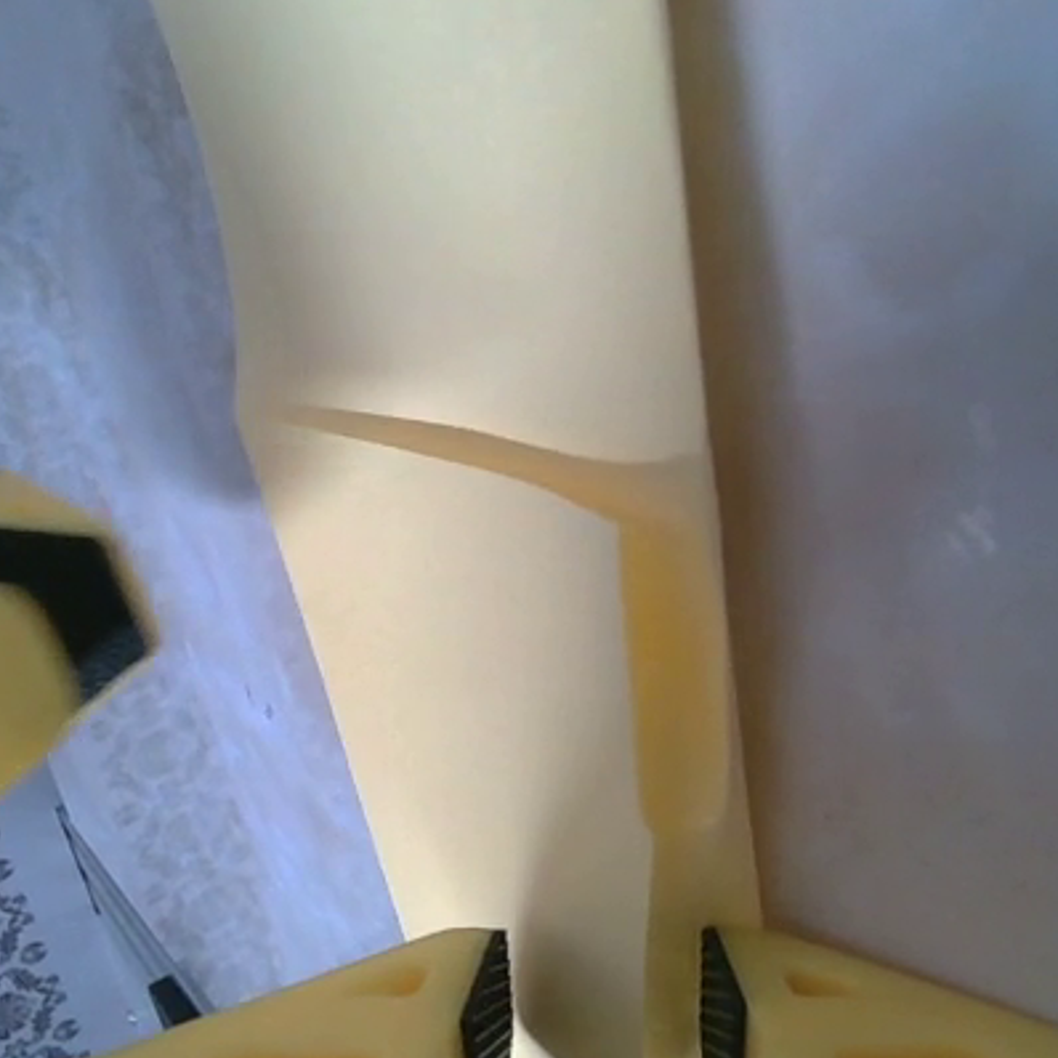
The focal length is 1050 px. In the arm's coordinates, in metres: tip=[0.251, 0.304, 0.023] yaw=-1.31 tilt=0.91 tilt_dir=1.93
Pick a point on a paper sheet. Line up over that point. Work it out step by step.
Paper sheet: at (437, 120)
Where the gripper would land: (655, 947)
Gap right in the picture ≈ -0.034 m
Gap up in the picture ≈ 0.067 m
Picture right, in the arm's axes = (cos(yaw), sin(yaw)) = (cos(-1.31), sin(-1.31)) = (0.258, -0.966)
Picture up, in the arm's axes = (-sin(yaw), cos(yaw)) = (0.966, 0.258)
Move = gap right * picture right + gap up * picture up = -0.034 * (0.258, -0.966) + 0.067 * (0.966, 0.258) = (0.056, 0.050) m
Goal = tip + move = (0.251, 0.304) + (0.056, 0.050) = (0.307, 0.354) m
Length of the move = sqrt(0.056^2 + 0.050^2) = 0.075 m
Lined up already (within 0.02 m)? 0.075 >= 0.02, so no
